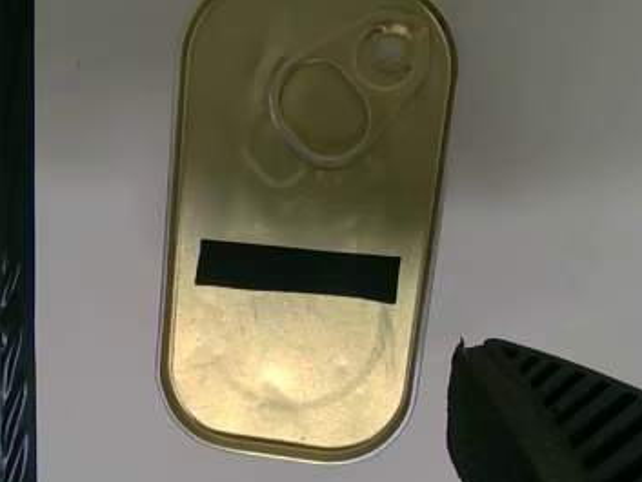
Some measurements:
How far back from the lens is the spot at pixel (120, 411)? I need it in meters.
0.207 m
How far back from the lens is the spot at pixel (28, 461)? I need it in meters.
0.210 m
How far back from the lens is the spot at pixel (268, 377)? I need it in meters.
0.155 m
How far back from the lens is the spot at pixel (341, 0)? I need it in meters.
0.146 m
